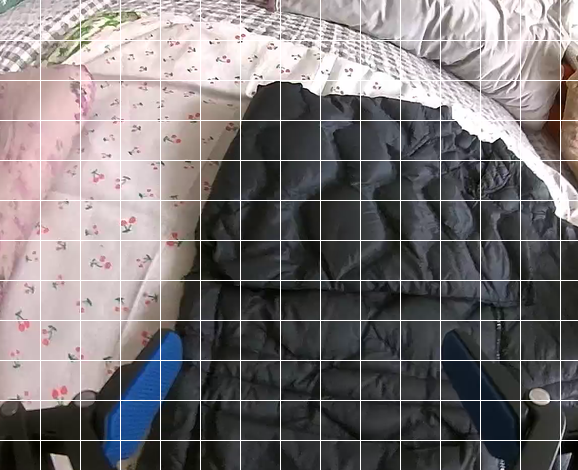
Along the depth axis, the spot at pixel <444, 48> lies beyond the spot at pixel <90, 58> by 217 millimeters.
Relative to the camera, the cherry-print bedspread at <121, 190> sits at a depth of 247 millimeters.
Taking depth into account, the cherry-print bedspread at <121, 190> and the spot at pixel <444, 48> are 669 millimeters apart.
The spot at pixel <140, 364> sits 83 millimeters from the camera.
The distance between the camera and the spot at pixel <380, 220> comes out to 240 millimeters.
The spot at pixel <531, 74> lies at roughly 518 millimeters from the camera.
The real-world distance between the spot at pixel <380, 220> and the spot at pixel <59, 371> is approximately 271 millimeters.
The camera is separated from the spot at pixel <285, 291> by 212 millimeters.
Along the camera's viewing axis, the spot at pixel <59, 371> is 156 millimeters out.
